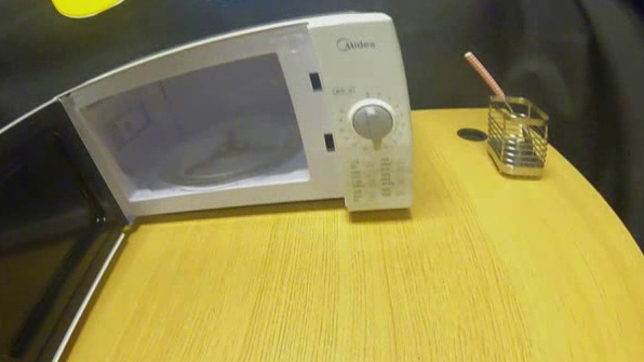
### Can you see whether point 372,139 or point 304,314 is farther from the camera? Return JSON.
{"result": "point 372,139"}

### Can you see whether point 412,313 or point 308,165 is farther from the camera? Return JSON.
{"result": "point 308,165"}

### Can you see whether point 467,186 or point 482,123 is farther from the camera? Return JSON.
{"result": "point 482,123"}

